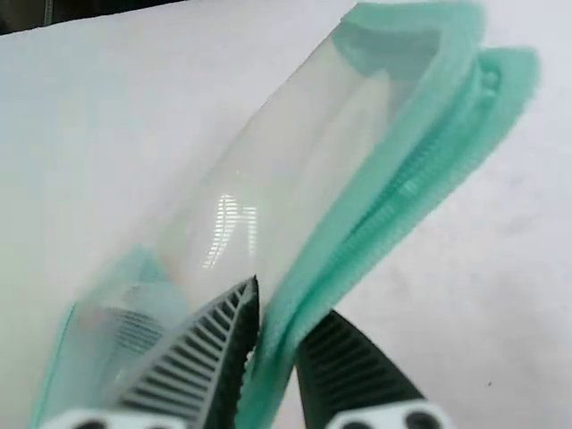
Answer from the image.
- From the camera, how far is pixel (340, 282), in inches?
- 4.4 in
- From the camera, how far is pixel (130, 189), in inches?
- 10.1 in
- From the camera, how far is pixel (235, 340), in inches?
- 4.2 in
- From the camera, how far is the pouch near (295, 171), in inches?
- 9.2 in
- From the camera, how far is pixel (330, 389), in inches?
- 3.6 in
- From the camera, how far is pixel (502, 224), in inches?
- 9.6 in
